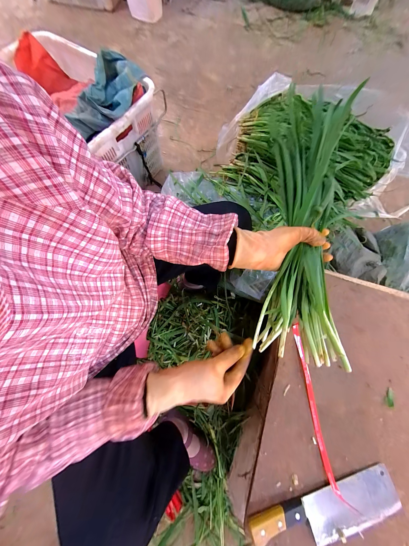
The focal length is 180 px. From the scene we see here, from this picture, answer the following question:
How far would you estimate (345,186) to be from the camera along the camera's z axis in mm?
567

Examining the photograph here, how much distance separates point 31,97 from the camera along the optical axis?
0.462 feet

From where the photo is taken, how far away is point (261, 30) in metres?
1.32

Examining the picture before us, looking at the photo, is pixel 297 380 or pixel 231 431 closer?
pixel 297 380

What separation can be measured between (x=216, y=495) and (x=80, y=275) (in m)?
0.84

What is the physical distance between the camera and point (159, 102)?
1.10 meters

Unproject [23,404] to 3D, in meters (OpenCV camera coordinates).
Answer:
(-0.179, 0.130, 0.177)

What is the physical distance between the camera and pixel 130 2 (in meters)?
1.27

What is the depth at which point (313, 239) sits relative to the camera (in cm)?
29.6

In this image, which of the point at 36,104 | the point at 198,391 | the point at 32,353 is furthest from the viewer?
the point at 198,391

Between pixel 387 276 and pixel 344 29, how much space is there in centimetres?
196.4

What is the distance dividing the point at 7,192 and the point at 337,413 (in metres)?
0.59

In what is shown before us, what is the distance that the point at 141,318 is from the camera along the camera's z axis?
354 millimetres

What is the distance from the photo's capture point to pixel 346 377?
385 mm

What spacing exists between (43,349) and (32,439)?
0.13 m

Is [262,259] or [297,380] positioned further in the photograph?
[297,380]

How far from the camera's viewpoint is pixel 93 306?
0.23 meters

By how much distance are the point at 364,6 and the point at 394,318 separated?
8.222 ft

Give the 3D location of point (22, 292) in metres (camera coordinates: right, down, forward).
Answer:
(-0.143, 0.015, 0.141)

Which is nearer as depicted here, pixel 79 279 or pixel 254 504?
pixel 79 279

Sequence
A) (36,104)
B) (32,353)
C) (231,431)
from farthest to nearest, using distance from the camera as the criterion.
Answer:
(231,431)
(32,353)
(36,104)

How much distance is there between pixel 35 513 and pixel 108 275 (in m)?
0.94

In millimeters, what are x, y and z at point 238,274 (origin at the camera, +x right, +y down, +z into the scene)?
(103, 5, 547)
